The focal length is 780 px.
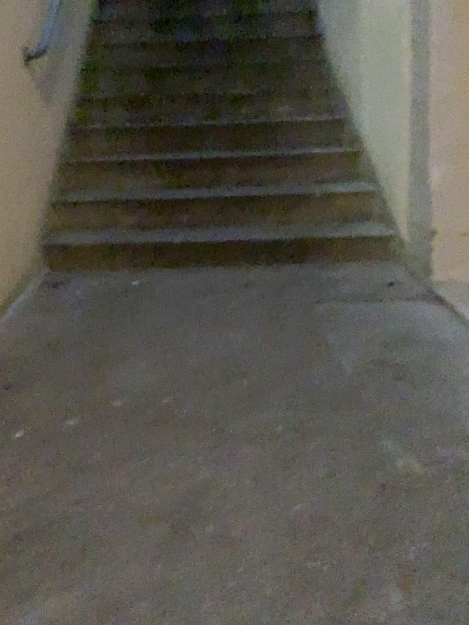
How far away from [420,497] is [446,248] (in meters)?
1.72

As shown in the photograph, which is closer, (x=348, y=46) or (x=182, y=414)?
(x=182, y=414)

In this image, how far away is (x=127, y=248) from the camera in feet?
12.2

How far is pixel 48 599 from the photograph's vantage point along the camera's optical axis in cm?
144

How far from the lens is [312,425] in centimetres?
205

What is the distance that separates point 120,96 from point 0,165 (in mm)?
2007

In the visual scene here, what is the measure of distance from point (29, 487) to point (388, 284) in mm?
1895

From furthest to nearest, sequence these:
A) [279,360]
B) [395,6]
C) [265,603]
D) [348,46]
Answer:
[348,46] → [395,6] → [279,360] → [265,603]

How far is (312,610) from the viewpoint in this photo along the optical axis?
1.40 metres

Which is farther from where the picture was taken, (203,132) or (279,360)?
(203,132)

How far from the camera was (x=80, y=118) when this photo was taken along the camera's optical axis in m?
4.57

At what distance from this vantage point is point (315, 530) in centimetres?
162

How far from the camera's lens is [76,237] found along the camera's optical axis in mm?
3761

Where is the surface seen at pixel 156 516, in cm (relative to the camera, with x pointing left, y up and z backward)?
(17, -43, -168)

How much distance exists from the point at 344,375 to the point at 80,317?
3.72 ft

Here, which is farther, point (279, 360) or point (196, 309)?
point (196, 309)

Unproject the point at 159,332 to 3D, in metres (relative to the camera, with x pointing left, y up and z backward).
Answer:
(0.27, -0.07, -2.82)

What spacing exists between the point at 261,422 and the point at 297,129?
281 centimetres

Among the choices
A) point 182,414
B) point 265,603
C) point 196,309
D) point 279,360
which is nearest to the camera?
point 265,603

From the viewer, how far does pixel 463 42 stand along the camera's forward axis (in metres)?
2.97

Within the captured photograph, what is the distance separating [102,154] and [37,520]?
9.75ft

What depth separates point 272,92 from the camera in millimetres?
4826

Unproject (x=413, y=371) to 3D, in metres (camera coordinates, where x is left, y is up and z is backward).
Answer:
(-0.53, -0.17, -2.36)
